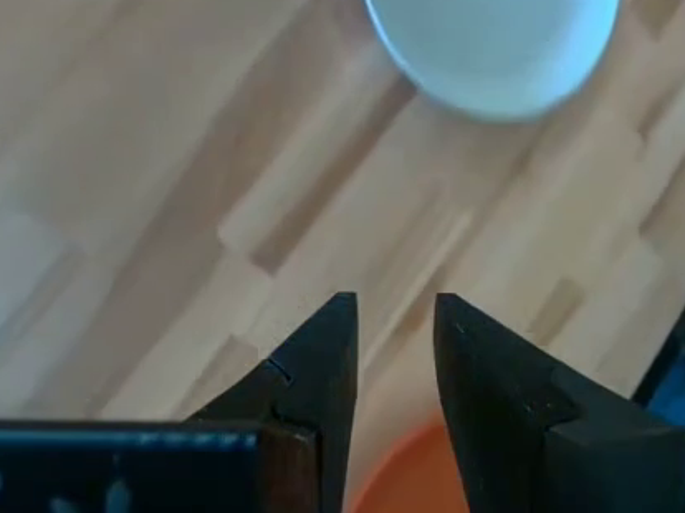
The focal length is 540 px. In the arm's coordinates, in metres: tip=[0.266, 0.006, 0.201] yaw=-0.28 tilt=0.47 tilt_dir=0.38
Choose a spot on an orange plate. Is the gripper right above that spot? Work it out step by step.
Orange plate: at (414, 482)
Spot straight below the gripper: (234, 236)
Gap right in the image ≈ 0.122 m
Gap up in the image ≈ -0.178 m
Image right, in the arm's axes = (cos(yaw), sin(yaw)) = (cos(-0.28), sin(-0.28)) = (0.961, -0.276)
Image up, in the arm's axes = (-sin(yaw), cos(yaw)) = (0.276, 0.961)
Move = gap right × image right + gap up × image up = 0.122 × (0.961, -0.276) + (-0.178) × (0.276, 0.961) = (0.068, -0.205) m
Target = tip + move = (0.266, 0.006) + (0.068, -0.205) = (0.334, -0.199) m
Distance to move = √(0.068² + (-0.205)²) = 0.216 m
Lined up (within 0.02 m)? 0.216 ≥ 0.02, so no
